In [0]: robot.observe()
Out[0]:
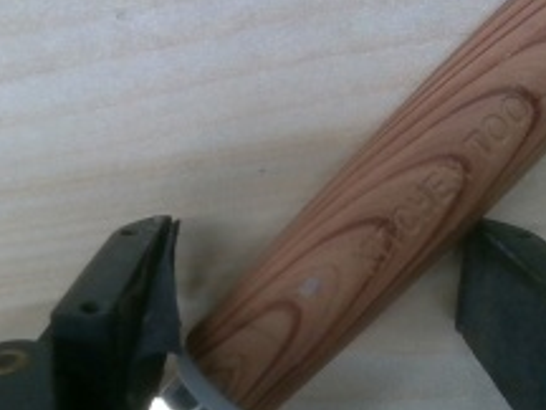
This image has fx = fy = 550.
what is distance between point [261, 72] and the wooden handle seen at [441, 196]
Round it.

4 centimeters

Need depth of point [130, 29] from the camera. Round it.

11 centimeters

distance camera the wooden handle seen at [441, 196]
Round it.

10 centimeters

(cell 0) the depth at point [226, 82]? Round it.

11 centimeters

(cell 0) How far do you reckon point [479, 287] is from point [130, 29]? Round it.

8 centimeters

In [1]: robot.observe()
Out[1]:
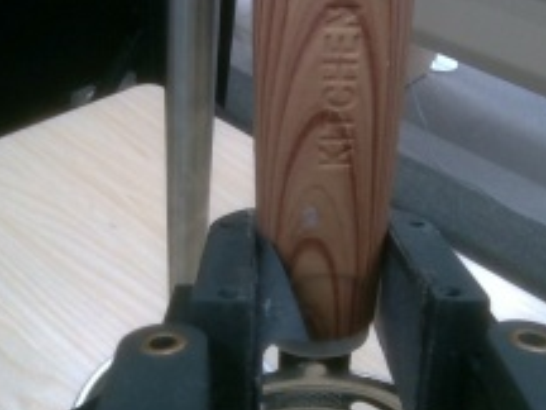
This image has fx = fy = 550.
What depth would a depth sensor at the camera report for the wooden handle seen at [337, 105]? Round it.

9 centimeters

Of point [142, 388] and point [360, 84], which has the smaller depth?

Point [142, 388]

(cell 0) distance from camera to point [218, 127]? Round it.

11 centimeters

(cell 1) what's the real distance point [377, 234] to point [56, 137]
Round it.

53 centimeters

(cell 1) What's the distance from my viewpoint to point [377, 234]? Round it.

9 centimeters

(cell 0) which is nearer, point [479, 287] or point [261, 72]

Point [479, 287]

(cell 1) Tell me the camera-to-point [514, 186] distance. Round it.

179 centimeters

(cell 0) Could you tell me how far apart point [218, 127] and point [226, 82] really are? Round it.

1 centimeter

